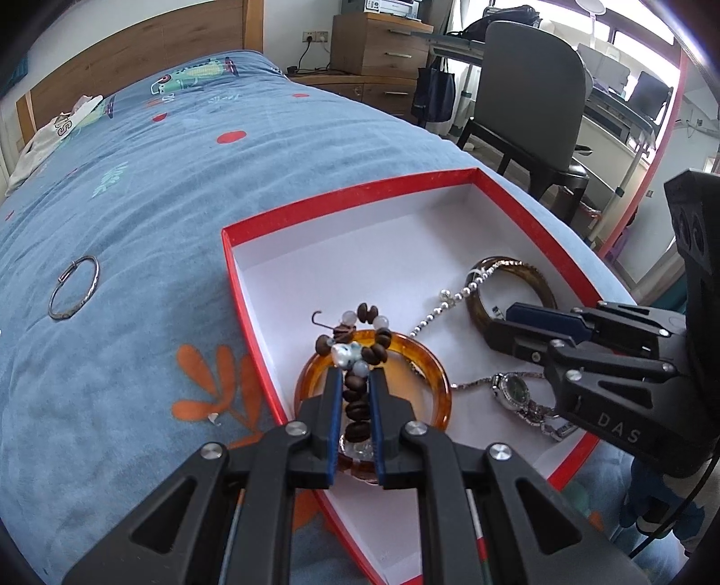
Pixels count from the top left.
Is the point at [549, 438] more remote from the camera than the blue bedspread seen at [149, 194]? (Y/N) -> N.
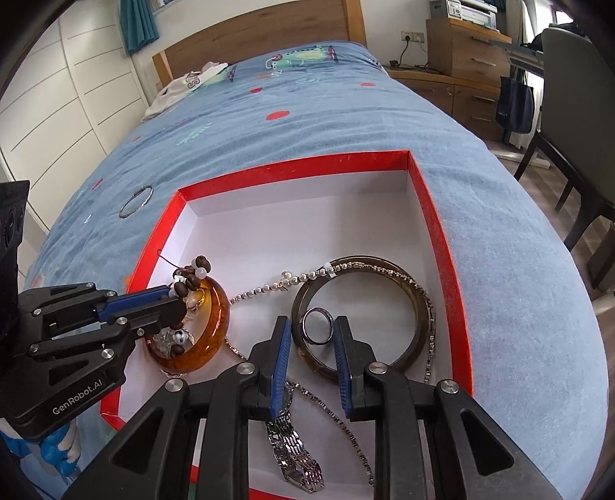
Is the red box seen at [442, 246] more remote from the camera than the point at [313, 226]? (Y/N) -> N.
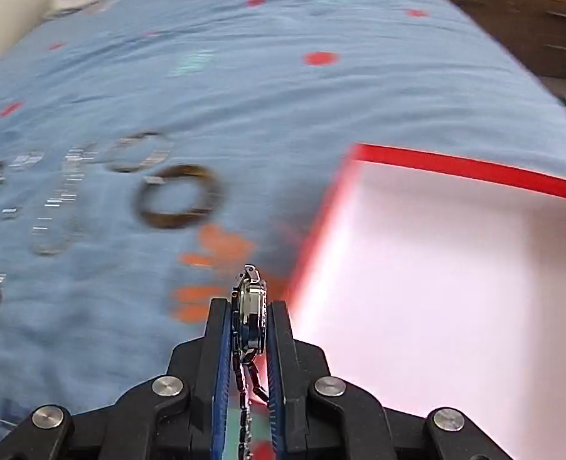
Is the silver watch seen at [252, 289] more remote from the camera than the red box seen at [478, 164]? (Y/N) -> N.
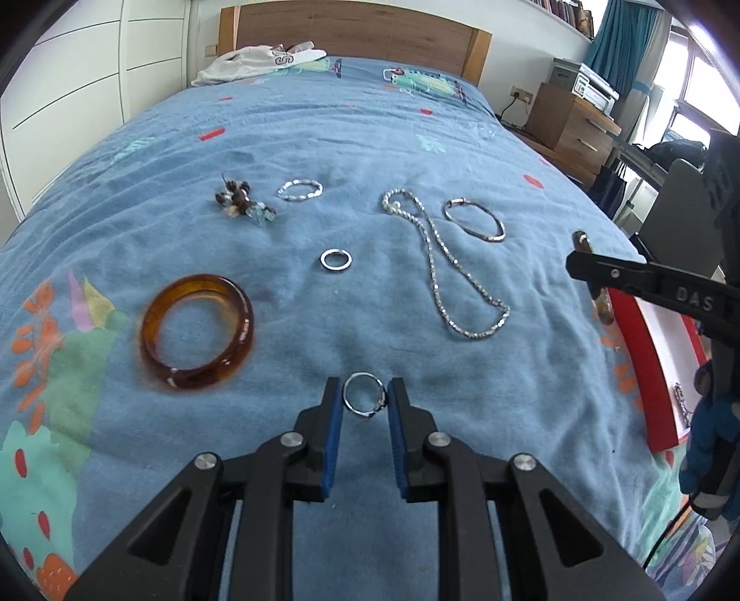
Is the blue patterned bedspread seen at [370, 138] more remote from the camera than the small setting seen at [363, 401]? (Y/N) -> Y.
